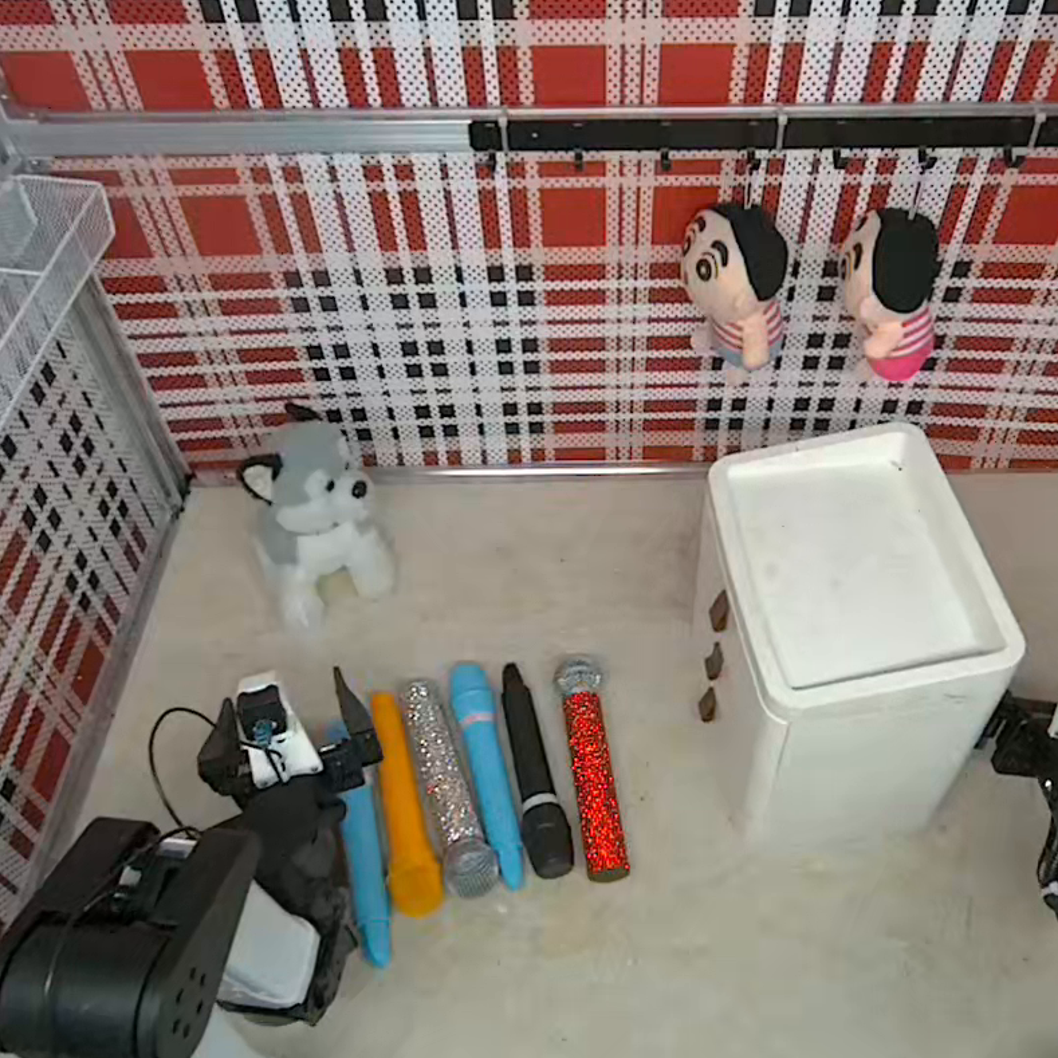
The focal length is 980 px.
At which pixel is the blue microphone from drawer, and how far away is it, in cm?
(469, 681), 102.2 cm
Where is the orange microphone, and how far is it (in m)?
(416, 869), 0.882 m
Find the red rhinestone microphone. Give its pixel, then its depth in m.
(597, 799), 0.929 m
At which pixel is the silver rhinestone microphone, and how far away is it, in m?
(469, 866), 0.869 m
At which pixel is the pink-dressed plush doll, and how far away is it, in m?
(889, 256), 0.955 m
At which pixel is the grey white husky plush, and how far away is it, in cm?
(317, 494), 97.8 cm
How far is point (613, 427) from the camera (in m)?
1.258
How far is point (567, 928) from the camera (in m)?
0.875
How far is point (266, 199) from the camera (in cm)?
98.7
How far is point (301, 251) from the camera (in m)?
1.040
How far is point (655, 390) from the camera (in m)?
1.214
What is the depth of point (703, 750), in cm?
98.8
